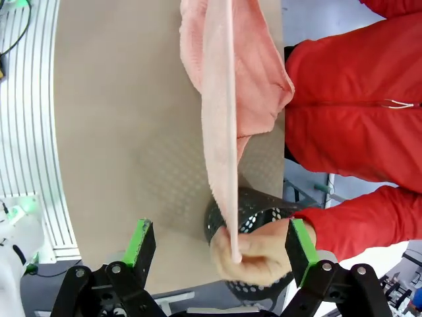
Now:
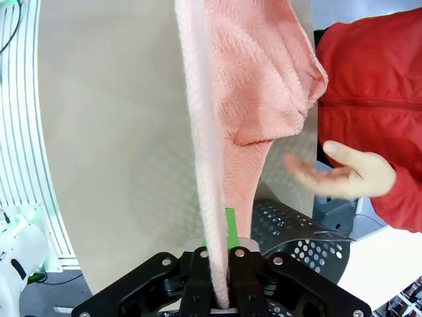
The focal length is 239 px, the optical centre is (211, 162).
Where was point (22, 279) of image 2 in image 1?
[23, 264]
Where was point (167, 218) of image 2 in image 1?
[161, 202]
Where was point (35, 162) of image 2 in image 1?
[36, 155]
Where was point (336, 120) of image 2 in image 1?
[301, 120]
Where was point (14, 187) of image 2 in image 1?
[14, 179]
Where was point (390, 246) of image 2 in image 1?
hidden
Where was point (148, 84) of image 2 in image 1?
[149, 87]
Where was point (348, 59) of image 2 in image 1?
[311, 70]
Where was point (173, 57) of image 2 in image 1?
[170, 65]
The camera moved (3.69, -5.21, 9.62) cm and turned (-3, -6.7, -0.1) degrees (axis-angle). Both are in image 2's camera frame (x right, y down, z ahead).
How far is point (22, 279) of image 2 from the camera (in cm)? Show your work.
Match in image 1: (23, 264)
Lens distortion: too large to triangulate
Depth by eye ≈ 40.5 cm
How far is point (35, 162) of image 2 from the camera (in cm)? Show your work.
Match in image 1: (36, 155)
Lens distortion: too large to triangulate
Depth by eye ≈ 52.7 cm
